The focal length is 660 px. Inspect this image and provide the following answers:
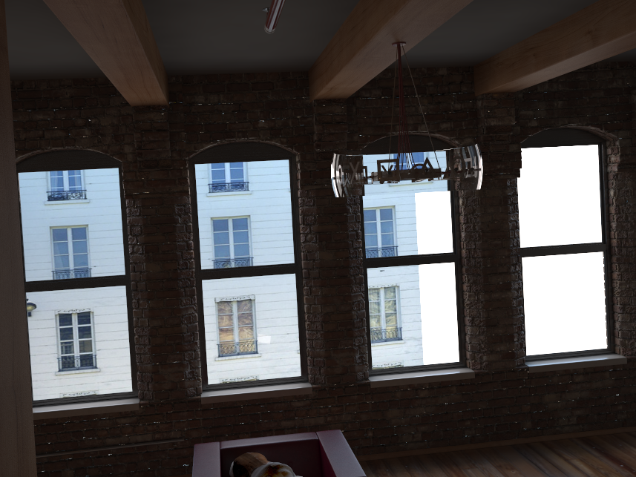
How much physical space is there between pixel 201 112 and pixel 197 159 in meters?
0.43

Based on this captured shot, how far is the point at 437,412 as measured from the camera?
5.93 meters

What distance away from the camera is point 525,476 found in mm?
5362

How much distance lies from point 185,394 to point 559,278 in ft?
11.7

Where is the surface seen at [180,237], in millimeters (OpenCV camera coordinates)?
(-1156, -7, 5501)

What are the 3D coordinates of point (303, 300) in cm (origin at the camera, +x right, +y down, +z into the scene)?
(-13, 55, 582)

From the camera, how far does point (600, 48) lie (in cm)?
400

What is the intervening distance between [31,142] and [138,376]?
212 centimetres

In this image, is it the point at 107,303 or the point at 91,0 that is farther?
the point at 107,303

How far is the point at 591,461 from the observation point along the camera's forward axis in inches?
220

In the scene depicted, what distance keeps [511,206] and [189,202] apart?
2.86 metres

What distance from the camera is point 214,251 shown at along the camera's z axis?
5725mm

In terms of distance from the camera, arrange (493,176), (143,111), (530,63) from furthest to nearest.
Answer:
(493,176), (143,111), (530,63)

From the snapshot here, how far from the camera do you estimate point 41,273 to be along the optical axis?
5.50 metres

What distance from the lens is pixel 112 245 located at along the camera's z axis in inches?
220

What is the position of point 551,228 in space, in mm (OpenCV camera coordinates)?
(2183, -99, 6213)

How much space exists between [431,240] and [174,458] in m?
2.94

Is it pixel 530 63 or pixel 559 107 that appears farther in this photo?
pixel 559 107

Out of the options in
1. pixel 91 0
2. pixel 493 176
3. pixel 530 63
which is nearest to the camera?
pixel 91 0

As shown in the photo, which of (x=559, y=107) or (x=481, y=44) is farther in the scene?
(x=559, y=107)

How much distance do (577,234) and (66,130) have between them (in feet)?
15.3

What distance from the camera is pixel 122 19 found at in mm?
2756

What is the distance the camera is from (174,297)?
18.1 feet
